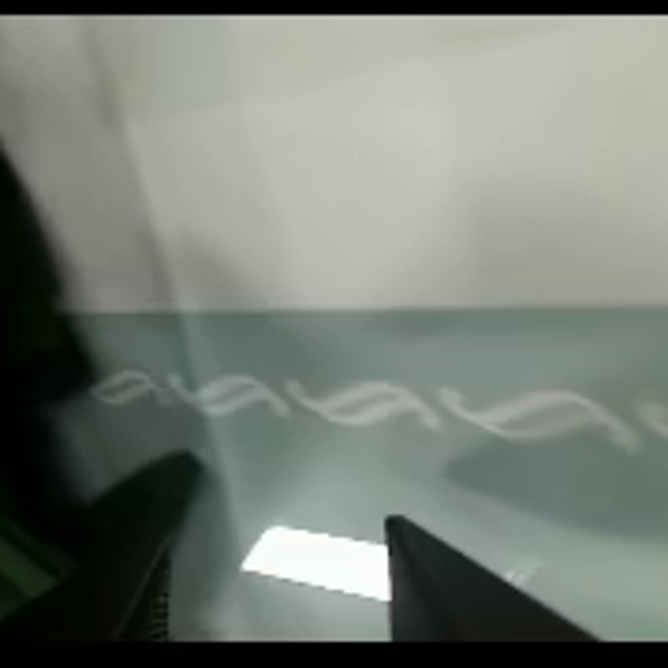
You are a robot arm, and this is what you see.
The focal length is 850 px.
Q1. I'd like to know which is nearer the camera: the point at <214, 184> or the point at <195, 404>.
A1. The point at <214, 184>, it seems.

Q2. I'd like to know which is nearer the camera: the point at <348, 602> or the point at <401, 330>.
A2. The point at <401, 330>, it seems.

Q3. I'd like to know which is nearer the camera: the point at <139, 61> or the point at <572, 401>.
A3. The point at <572, 401>, it seems.

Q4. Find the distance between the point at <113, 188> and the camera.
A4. Depth: 8.0 inches.

